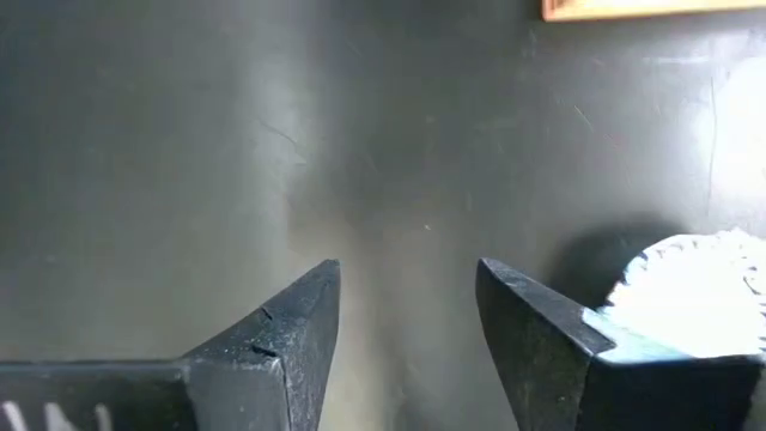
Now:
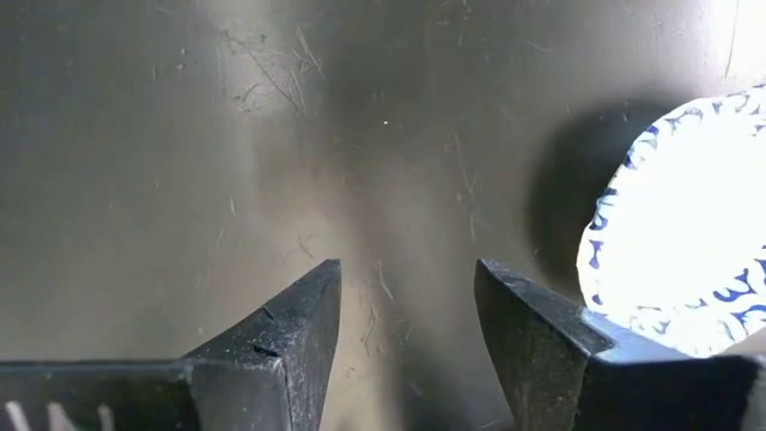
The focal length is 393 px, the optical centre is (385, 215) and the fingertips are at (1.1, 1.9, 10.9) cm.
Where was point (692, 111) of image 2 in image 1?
[677, 245]
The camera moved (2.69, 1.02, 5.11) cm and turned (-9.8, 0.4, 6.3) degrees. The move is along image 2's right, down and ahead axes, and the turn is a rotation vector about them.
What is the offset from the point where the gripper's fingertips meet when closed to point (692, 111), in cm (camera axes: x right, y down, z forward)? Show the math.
In image 1: (677, 245)
Lens distortion: small
With the camera's turn undone = (677, 245) rotated by (9.8, -0.4, -6.3) degrees = (673, 145)
Shift in y = 145 - 111 = 34 px
Pixels from centre = 145 - 215 = -70 px
Depth = (focal length * move down - pixels from centre * move ahead) / shift = (393 * 1.02 - (-70) * 5.11) / 34 = (400.86 - (-357.7)) / 34 = 758.56 / 34 = 22.3 cm
Right of the camera: about 17.7 cm
Down from the camera: about -6.0 cm
Offset = (right, down, depth) - fingertips = (17.7, -6.0, 22.3) - (1.1, 1.9, 10.9) = (16.6, -7.9, 11.4) cm
If I closed now, would that point be between the fingertips? no
